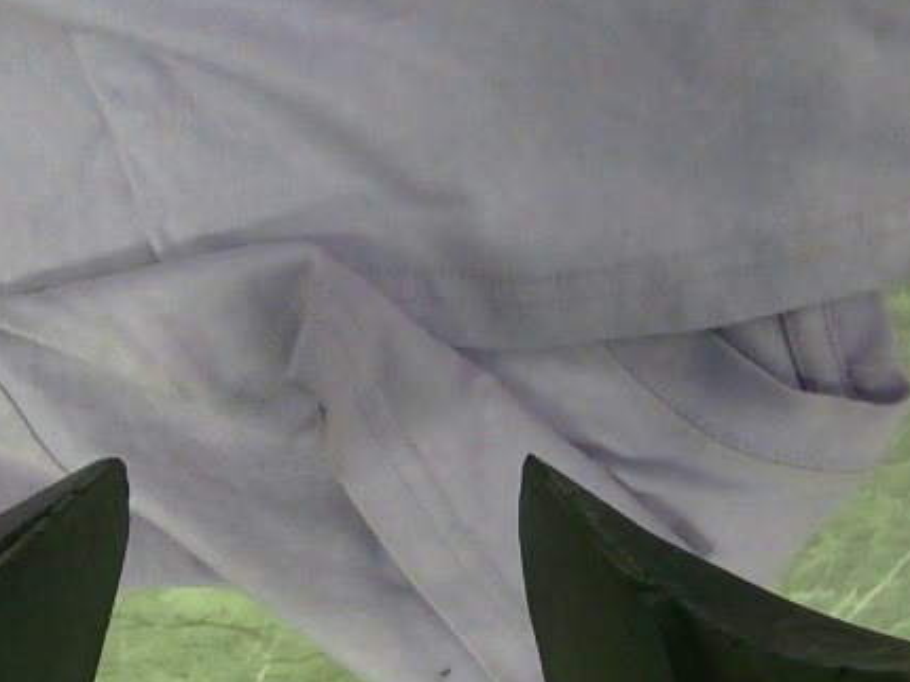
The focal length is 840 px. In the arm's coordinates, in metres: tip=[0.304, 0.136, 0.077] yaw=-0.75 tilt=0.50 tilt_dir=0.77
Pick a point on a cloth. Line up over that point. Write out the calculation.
Cloth: pixel (320, 200)
Where the gripper would land: (323, 373)
Gap right in the picture ≈ -0.001 m
Gap up in the picture ≈ 0.039 m
Picture right, in the arm's axes = (cos(yaw), sin(yaw)) = (cos(-0.75), sin(-0.75)) = (0.732, -0.682)
Picture up, in the arm's axes = (-sin(yaw), cos(yaw)) = (0.682, 0.732)
Move = gap right * picture right + gap up * picture up = -0.001 * (0.732, -0.682) + 0.039 * (0.682, 0.732) = (0.026, 0.029) m
New position = tip + move = (0.304, 0.136) + (0.026, 0.029) = (0.330, 0.165) m
Length of the move = sqrt(0.026^2 + 0.029^2) = 0.039 m
Lined up to begin with (within 0.02 m)? 0.039 >= 0.02, so no
